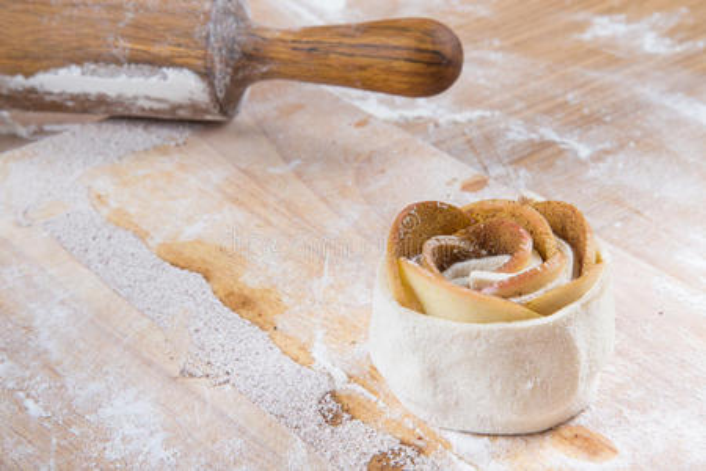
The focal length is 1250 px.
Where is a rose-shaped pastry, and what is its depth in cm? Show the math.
Pixel: (491, 313)
Endpoints: (375, 291), (611, 338)
Size in pixels = √((611 - 375)² + (338 - 291)²) = 241 px
Real size ≈ 7.6 cm
Depth = focal length · real size / size in pixels = 1250 · 7.6 / 241 = 39.4 cm
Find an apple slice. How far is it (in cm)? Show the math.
Pixel: (458, 299)
Endpoints: (402, 278), (537, 317)
Size in pixels = √((537 - 402)² + (317 - 278)²) = 141 px
Real size ≈ 4.3 cm
Depth = focal length · real size / size in pixels = 1250 · 4.3 / 141 = 38.1 cm
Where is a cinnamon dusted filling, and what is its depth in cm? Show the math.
Pixel: (491, 259)
Endpoints: (388, 261), (598, 256)
Size in pixels = √((598 - 388)² + (261 - 256)²) = 210 px
Real size ≈ 6.8 cm
Depth = focal length · real size / size in pixels = 1250 · 6.8 / 210 = 40.5 cm
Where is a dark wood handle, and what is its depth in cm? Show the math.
Pixel: (360, 55)
Endpoints: (243, 54), (462, 58)
Size in pixels = √((462 - 243)² + (58 - 54)²) = 219 px
Real size ≈ 9.2 cm
Depth = focal length · real size / size in pixels = 1250 · 9.2 / 219 = 52.5 cm
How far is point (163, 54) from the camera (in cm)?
54.5
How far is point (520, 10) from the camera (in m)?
0.712
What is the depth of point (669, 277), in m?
0.458
